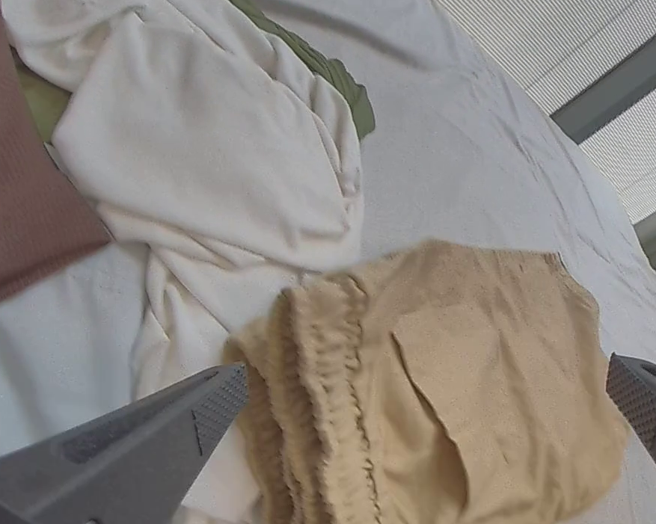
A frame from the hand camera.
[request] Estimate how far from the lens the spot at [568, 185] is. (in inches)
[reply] Approximately 29.8 inches.
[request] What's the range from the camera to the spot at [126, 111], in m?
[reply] Roughly 0.166 metres from the viewpoint.
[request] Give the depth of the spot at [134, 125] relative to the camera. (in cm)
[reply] The spot at [134, 125] sits about 16.6 centimetres away.
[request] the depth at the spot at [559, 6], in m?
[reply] Close to 0.922 metres.
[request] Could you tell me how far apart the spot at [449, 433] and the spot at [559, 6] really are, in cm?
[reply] About 134.7 centimetres, straight-line.
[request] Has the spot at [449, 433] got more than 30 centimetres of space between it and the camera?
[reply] No.
